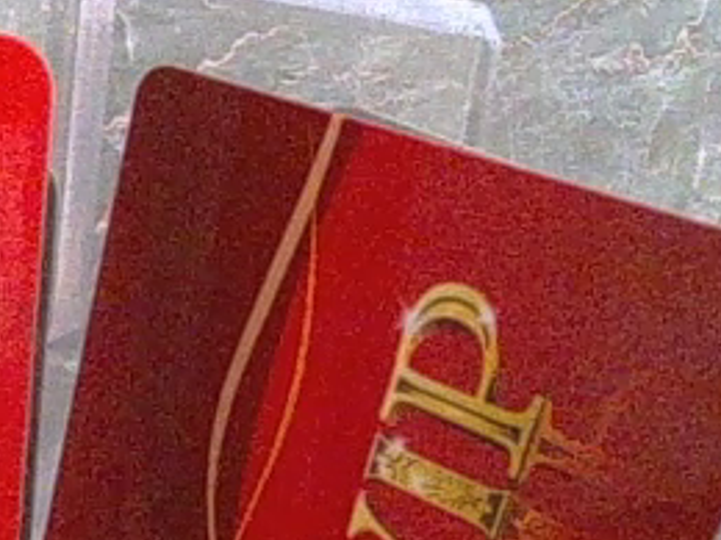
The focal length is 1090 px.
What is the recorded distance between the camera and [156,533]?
0.302 feet

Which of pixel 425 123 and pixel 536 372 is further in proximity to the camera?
pixel 425 123

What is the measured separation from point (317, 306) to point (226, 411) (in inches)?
0.47

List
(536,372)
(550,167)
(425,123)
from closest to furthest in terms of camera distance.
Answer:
1. (536,372)
2. (425,123)
3. (550,167)

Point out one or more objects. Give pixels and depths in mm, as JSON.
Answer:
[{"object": "red VIP card", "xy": [525, 463], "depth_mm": 83}]

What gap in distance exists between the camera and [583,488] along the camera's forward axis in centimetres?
8.2

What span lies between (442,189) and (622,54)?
17.2 centimetres

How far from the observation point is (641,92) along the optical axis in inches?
10.11

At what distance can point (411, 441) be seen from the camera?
0.09 meters

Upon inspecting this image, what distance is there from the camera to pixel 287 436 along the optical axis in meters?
0.09

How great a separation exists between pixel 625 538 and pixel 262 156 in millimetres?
41

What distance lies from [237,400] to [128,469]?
1.2 centimetres

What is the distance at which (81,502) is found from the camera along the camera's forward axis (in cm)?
9.3

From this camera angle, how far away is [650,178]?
27.2 centimetres

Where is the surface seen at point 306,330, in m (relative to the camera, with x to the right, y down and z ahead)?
(-0.004, 0.005, 0.088)

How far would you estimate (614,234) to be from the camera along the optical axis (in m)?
0.08

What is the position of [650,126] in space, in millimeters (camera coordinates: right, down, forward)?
(65, -32, 265)

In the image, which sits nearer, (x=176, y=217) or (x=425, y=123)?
(x=176, y=217)
